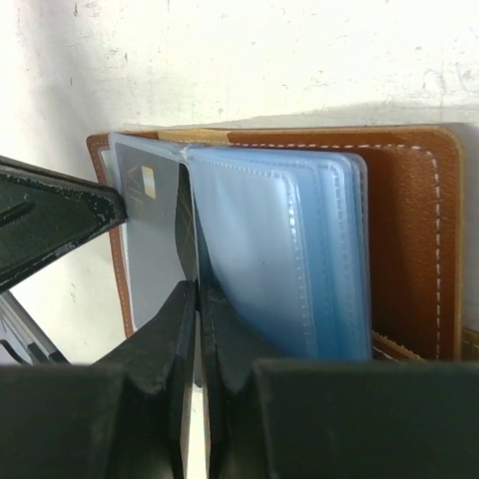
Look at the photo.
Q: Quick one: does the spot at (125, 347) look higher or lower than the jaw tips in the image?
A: In the image, the spot at (125, 347) appears lower than the jaw tips.
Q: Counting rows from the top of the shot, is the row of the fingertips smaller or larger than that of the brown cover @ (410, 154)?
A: The row number is larger for the fingertips.
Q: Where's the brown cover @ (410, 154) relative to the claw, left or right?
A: The answer is right.
